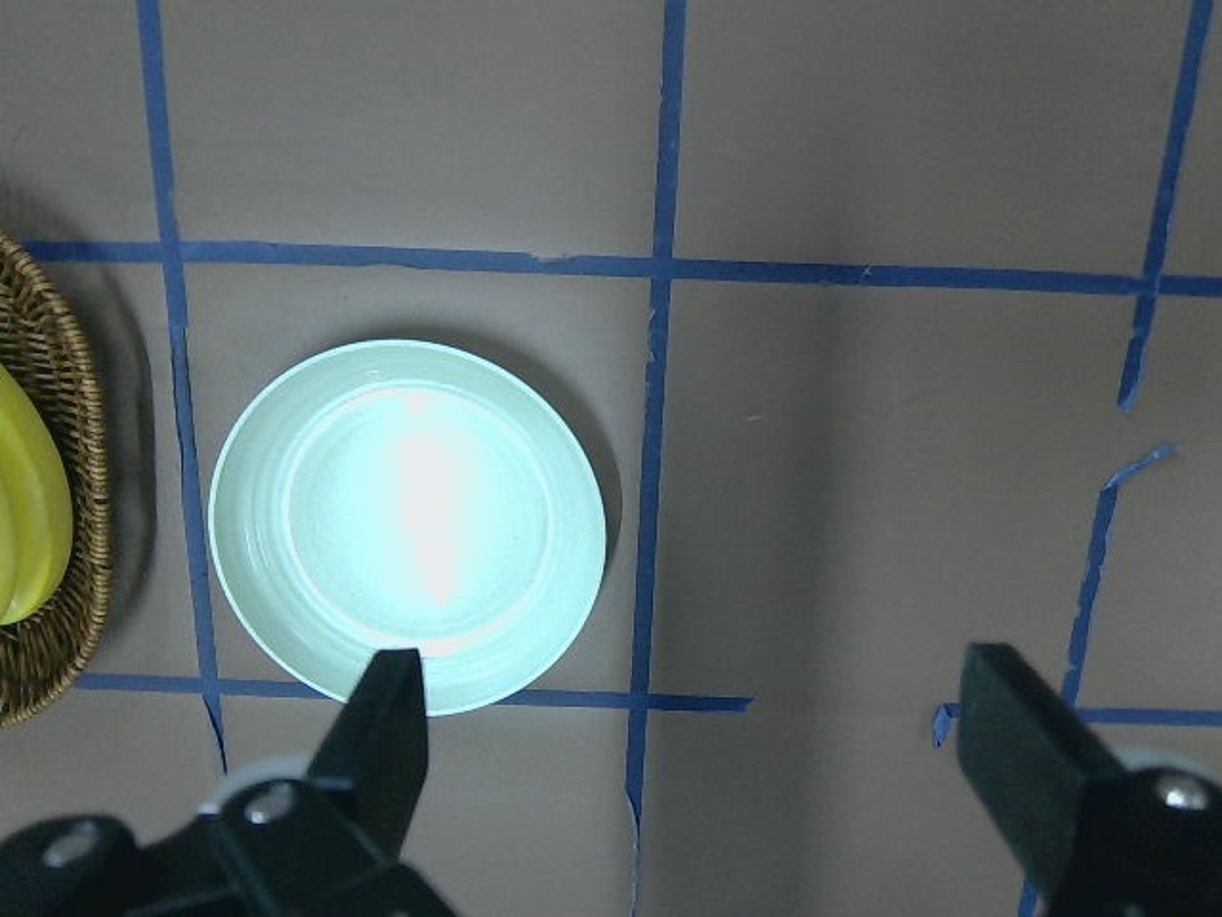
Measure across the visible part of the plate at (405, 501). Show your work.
True size ≈ 19.6 cm
Opposite edges: (213, 492), (605, 556)
Apparent size = sqrt((605 - 213)^2 + (556 - 492)^2) = 397 px
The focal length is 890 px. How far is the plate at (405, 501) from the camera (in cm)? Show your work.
Distance = focal length * true size / apparent size = 890 * 19.6 / 397 = 43.9 cm
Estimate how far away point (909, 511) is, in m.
0.468
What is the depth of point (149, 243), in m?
0.431
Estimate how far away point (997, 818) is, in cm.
13.2
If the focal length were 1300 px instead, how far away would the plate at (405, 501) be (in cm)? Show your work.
Distance = focal length * true size / apparent size = 1300 * 19.6 / 397 = 64.2 cm
